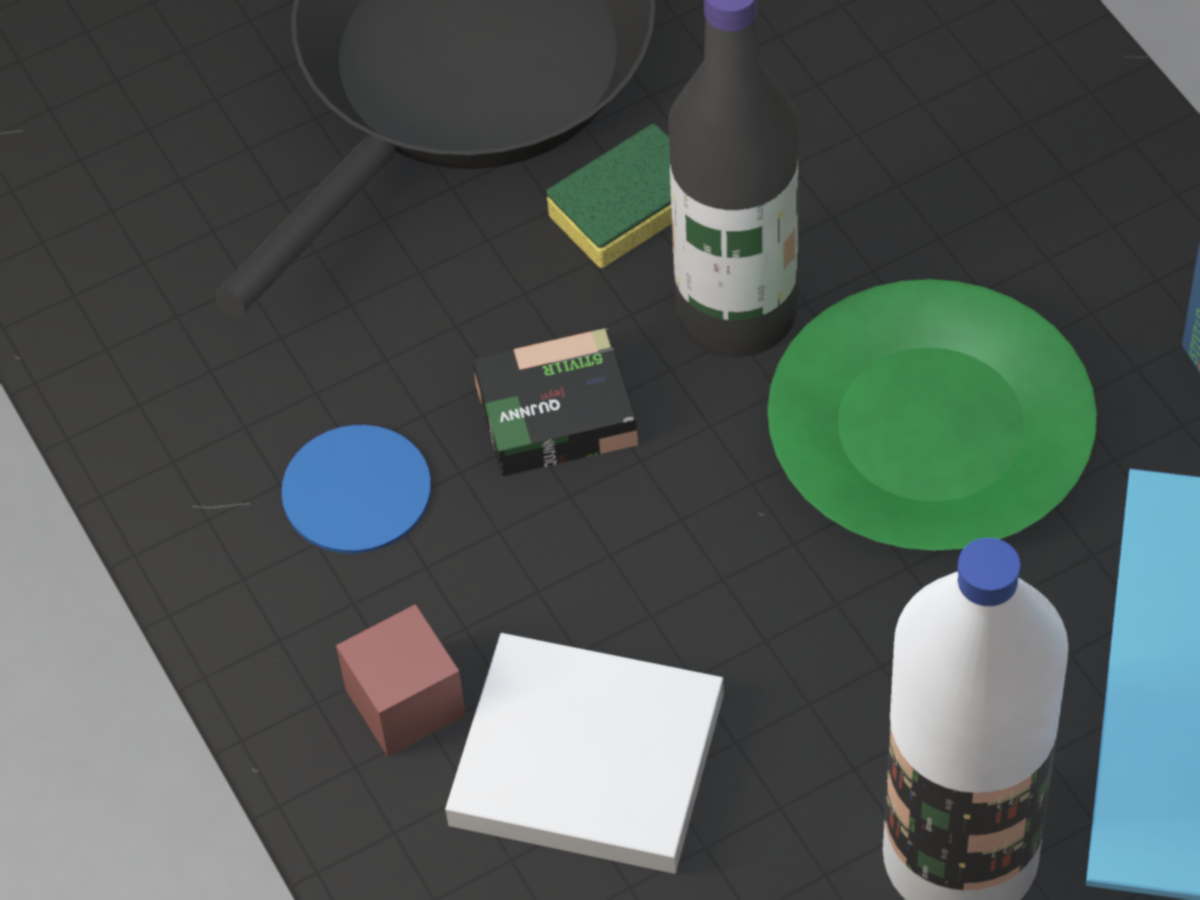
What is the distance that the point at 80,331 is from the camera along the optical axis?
2136 mm

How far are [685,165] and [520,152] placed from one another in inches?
8.91

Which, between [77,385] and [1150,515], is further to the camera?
[77,385]

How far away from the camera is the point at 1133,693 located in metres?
1.832

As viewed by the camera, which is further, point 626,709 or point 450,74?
point 450,74

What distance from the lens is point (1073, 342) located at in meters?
2.097

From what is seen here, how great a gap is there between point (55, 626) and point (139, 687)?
10.0 centimetres

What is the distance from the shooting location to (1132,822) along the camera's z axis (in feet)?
5.869

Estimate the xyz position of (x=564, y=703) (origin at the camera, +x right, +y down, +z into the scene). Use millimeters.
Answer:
(-21, 147, 1945)

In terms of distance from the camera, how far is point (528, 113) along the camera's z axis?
2.213 m

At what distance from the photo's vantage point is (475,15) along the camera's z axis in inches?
89.05

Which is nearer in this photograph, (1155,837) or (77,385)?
(1155,837)

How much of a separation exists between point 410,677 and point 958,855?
0.334 m

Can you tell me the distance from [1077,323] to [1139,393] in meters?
0.064

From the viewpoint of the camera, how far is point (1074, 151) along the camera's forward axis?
2.180 m

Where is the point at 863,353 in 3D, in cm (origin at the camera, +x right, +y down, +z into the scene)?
(16.4, -6.0, 209.0)

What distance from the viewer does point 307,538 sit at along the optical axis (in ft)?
6.689
